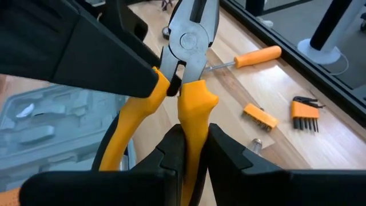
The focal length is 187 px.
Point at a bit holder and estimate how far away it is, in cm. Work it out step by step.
Location: (260, 116)
Opposite edges: (244, 107), (274, 127)
Size in the image = sqrt((274 - 244)^2 + (127 - 107)^2) = 36 px
Actual size: about 4.9 cm
Depth = focal length * actual size / size in the image = 187 * 4.9 / 36 = 25.5 cm
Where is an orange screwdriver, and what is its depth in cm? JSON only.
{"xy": [251, 57], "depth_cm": 33.7}
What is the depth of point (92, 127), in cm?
27.6
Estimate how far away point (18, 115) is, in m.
0.302
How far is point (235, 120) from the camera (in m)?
0.280
